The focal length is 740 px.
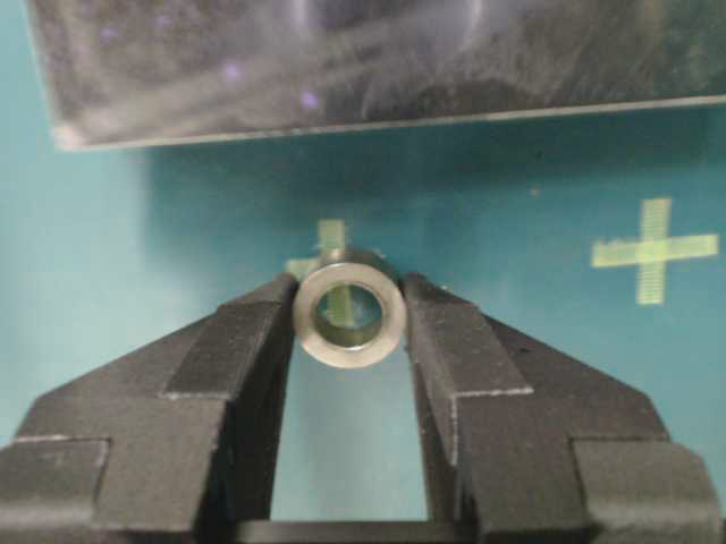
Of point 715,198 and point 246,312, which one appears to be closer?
point 246,312

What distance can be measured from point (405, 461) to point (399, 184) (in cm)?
7.2

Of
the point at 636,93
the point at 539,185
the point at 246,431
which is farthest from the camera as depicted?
the point at 539,185

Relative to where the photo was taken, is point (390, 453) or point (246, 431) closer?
point (246, 431)

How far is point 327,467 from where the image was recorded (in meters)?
0.19

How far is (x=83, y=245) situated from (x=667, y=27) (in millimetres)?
126

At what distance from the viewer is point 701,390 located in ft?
0.58

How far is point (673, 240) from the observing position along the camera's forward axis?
163mm

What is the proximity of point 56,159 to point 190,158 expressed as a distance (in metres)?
0.03

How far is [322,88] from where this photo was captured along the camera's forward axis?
5.03 inches

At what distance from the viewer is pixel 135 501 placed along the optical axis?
78mm

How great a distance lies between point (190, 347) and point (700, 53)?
0.317 ft

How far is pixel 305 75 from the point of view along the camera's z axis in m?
0.13

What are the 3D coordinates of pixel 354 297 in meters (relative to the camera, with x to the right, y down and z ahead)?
(-0.001, 0.003, 0.168)

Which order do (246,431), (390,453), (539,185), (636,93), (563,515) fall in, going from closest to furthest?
(563,515) → (246,431) → (636,93) → (539,185) → (390,453)

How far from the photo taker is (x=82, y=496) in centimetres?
7.8

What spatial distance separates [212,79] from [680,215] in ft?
0.34

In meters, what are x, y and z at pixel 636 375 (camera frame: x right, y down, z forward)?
(0.067, 0.022, 0.176)

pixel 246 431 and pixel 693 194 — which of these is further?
pixel 693 194

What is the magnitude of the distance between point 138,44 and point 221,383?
64 millimetres

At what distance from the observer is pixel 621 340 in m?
0.17

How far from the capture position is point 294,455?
0.19m

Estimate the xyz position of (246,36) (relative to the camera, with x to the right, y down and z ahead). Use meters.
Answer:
(-0.019, -0.042, 0.125)
